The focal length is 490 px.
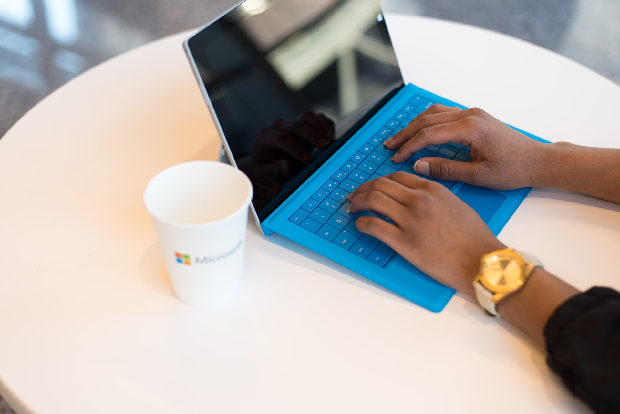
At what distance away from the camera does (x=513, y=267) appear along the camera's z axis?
60 centimetres

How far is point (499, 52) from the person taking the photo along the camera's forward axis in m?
1.07

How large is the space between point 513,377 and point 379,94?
548 mm

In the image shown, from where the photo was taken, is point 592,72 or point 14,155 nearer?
point 14,155

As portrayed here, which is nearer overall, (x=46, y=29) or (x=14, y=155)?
(x=14, y=155)

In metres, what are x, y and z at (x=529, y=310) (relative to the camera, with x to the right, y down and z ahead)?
(0.26, 0.12, 0.57)

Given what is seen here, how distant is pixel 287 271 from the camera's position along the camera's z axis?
2.17 feet

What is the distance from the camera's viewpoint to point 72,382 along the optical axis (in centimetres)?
53

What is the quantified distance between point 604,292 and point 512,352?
122 millimetres

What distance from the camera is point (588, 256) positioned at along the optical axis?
27.0 inches

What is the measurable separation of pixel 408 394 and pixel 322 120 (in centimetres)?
45

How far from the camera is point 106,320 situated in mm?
589

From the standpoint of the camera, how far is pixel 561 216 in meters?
0.74

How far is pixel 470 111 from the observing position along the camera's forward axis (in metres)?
0.80

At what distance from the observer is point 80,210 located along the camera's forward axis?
72cm

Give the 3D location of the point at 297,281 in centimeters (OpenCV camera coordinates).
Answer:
(-2, 10, 65)

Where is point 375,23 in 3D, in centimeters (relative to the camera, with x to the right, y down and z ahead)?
(12, -34, 90)

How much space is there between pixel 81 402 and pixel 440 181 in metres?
0.57

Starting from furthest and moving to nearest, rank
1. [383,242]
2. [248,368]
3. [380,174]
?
[380,174], [383,242], [248,368]

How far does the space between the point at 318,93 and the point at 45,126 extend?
48 cm

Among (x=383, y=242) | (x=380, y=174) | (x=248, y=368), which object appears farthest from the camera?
(x=380, y=174)

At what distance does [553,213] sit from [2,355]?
0.76 m

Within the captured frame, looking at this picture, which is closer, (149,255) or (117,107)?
(149,255)
